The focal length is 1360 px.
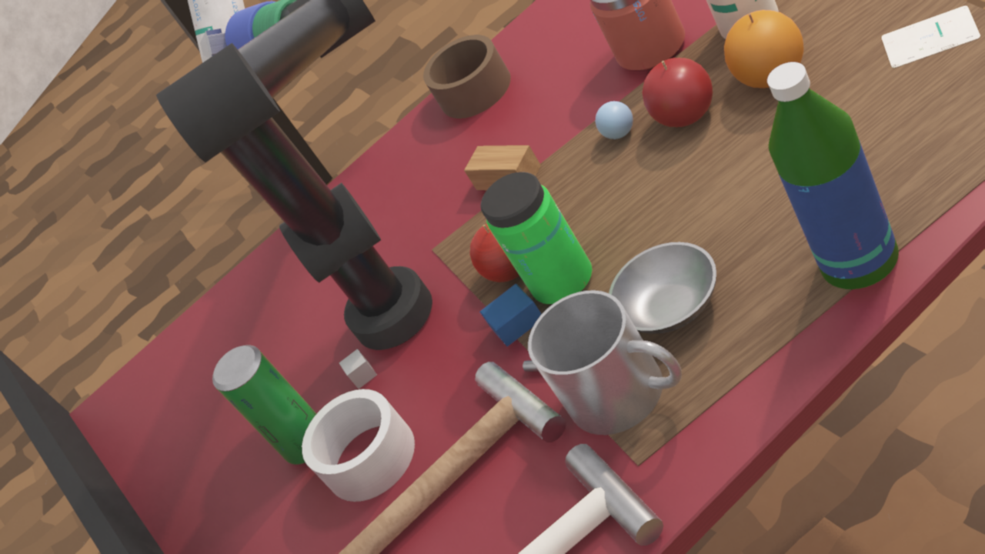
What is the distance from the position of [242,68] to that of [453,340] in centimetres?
39.4

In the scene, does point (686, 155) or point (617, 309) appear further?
point (686, 155)

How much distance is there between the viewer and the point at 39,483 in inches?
100.46

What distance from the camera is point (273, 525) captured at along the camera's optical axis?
4.271 ft

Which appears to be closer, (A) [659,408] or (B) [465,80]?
(A) [659,408]

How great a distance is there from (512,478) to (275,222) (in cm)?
165.7

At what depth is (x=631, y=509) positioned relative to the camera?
1.096 metres

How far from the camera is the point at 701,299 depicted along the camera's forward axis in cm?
123.8

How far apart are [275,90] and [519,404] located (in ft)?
1.167

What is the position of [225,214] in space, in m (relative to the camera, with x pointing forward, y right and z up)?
(2.875, -0.565, 0.133)

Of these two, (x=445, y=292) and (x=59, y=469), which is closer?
(x=59, y=469)

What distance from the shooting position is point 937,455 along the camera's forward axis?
1.757m

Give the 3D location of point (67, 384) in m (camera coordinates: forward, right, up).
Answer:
(2.723, -0.854, -0.216)

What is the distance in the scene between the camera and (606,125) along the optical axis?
142.6 cm

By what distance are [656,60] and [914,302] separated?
1.521 ft

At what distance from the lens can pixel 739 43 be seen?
1357 mm

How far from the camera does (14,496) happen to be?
2.560 metres
